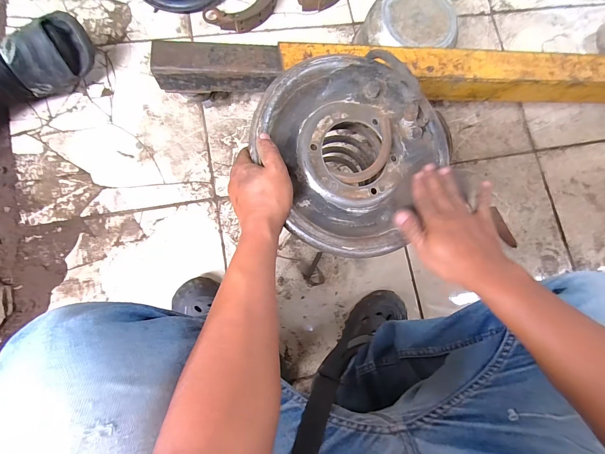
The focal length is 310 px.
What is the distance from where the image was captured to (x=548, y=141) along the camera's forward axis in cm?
79.4

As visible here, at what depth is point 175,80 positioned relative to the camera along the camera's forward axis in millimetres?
565

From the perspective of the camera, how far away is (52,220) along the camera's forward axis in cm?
64.0

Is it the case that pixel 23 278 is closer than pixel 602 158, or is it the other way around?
pixel 23 278

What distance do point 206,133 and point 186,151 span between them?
0.060m

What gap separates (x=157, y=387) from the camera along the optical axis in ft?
0.763

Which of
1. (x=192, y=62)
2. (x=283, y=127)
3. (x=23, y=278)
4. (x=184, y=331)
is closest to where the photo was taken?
(x=184, y=331)

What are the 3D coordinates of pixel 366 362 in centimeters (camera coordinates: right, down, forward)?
(10.1, 21.3, 48.5)

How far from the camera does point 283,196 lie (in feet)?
1.117

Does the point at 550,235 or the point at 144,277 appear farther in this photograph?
the point at 550,235

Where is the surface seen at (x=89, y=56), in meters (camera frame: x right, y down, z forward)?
(-0.427, -0.341, 0.617)

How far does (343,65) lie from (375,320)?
0.456 m

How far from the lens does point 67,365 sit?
0.199 meters

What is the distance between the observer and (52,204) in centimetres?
63.9

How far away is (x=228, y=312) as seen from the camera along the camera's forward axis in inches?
10.48

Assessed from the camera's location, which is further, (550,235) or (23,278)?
(550,235)

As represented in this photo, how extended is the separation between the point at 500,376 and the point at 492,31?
883 mm

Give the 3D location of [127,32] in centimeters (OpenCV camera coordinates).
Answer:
(-40.0, -44.5, 70.5)

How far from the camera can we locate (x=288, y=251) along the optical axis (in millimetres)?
679

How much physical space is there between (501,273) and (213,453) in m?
0.303

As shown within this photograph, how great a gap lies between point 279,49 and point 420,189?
373mm

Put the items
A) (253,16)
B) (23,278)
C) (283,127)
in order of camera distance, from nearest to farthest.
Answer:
(283,127) → (23,278) → (253,16)

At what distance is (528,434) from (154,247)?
2.182 ft
